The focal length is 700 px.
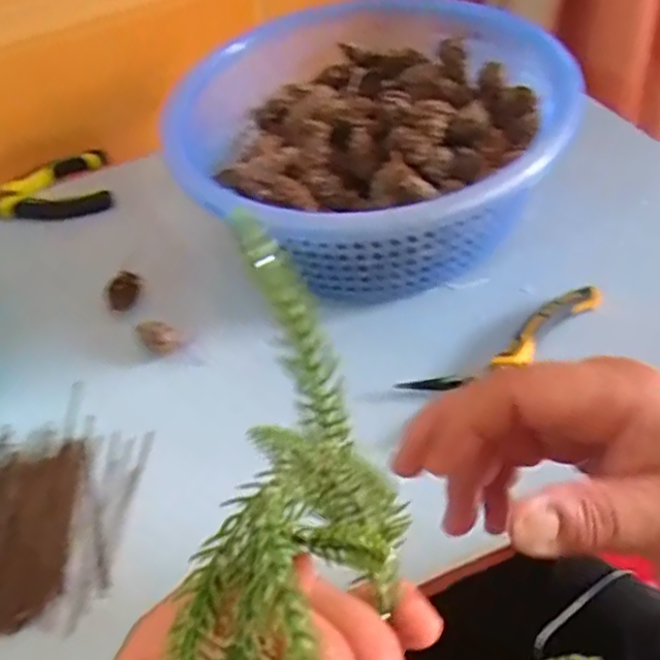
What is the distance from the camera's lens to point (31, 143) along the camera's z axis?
71.2cm

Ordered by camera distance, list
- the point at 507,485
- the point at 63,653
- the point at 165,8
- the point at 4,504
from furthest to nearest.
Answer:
the point at 165,8, the point at 4,504, the point at 63,653, the point at 507,485

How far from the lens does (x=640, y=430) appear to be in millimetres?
229

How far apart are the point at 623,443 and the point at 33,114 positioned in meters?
0.659

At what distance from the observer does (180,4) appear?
24.97 inches

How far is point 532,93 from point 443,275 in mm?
144

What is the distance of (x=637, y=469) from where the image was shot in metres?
0.228

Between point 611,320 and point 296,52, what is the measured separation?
1.188ft

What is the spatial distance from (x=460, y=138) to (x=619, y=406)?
0.982ft

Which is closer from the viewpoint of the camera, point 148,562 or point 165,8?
point 148,562

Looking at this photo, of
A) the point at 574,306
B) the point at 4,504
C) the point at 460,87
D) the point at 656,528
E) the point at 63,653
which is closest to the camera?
the point at 656,528

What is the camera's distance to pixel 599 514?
218mm

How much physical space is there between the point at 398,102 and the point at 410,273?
14.0 cm

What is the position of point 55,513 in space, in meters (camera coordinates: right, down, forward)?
(-0.157, 0.105, 0.403)

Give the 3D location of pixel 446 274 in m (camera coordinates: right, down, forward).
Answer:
(0.079, -0.037, 0.472)

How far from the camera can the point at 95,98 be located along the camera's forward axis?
0.695 meters

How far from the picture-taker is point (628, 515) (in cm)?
21.8

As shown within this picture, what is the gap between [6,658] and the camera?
1.153 ft

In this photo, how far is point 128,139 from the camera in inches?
28.32

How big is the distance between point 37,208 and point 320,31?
27.7 cm

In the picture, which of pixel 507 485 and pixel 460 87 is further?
pixel 460 87

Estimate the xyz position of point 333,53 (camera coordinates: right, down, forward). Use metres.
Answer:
(0.003, -0.227, 0.580)

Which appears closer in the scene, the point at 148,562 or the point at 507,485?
the point at 507,485
